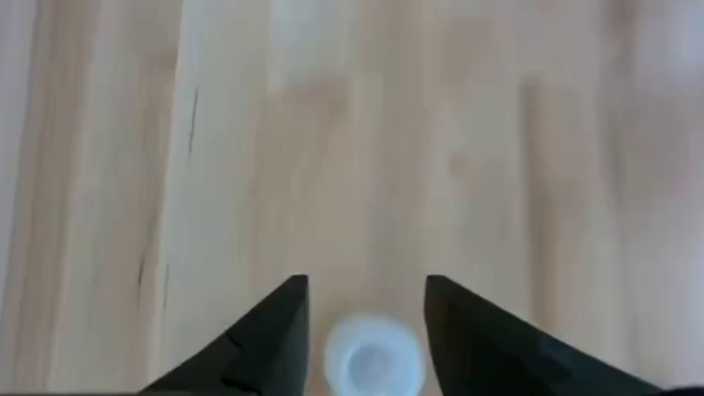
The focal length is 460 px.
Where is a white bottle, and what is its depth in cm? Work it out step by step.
Position in the image: (372, 349)
Opposite edges: (325, 368), (423, 368)
Apparent span = 423 - 325 = 98 px
Actual span ≈ 4.3 cm
Depth = focal length × actual span / apparent span = 460 × 4.3 / 98 = 20.2 cm
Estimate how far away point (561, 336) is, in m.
0.210
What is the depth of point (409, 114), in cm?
23.0
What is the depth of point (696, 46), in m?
0.242
